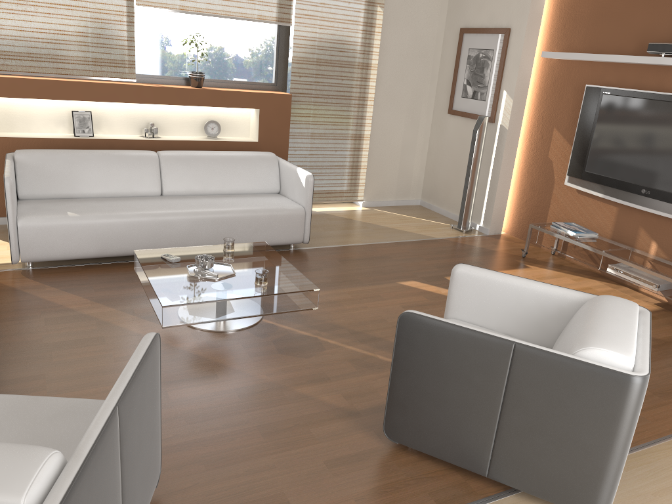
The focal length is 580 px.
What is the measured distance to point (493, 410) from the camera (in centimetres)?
224

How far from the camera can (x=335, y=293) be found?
4.13m

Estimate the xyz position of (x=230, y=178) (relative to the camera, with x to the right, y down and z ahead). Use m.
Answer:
(-0.92, -0.64, 5.06)

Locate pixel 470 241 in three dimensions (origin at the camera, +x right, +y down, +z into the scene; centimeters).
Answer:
(131, -10, 567)

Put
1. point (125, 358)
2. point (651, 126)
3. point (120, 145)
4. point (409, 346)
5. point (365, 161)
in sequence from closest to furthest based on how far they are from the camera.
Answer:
point (409, 346) → point (125, 358) → point (651, 126) → point (120, 145) → point (365, 161)

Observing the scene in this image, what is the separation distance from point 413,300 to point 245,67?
3.08 m

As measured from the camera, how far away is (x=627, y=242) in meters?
4.86

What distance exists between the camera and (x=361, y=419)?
8.92ft

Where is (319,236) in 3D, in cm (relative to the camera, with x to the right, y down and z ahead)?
(-16, -14, 539)

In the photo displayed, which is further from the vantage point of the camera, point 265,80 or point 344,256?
point 265,80

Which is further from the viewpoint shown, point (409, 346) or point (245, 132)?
point (245, 132)

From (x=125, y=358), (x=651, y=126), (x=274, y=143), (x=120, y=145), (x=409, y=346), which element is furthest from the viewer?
(x=274, y=143)

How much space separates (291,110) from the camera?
5.85 m

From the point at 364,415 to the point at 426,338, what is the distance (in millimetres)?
662

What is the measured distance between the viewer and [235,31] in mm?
5615

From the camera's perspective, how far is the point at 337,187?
6383 mm

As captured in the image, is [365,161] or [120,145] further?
[365,161]

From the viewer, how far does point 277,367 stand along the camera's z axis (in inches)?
122

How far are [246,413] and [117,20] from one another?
3.76m

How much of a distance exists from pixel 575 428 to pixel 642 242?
3179 mm

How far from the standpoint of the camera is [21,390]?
2698 mm

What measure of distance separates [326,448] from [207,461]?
50 cm

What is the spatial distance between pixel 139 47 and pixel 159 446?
423cm
